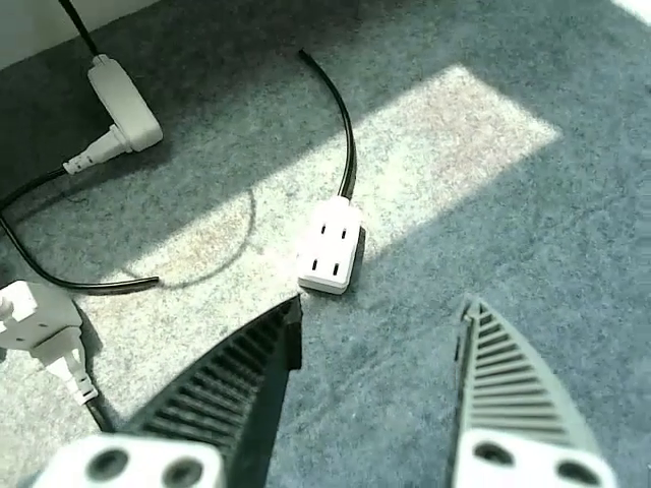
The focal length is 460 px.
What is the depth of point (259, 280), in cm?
27.0
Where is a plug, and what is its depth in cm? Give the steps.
Pixel: (329, 246)
Edges: (319, 290), (339, 196)
Size in pixels = sqrt((339 - 319)^2 + (290 - 196)^2) = 96 px
Actual size ≈ 5.8 cm
Depth = focal length * actual size / size in pixels = 460 * 5.8 / 96 = 27.8 cm
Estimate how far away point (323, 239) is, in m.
0.258
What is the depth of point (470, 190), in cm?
29.5
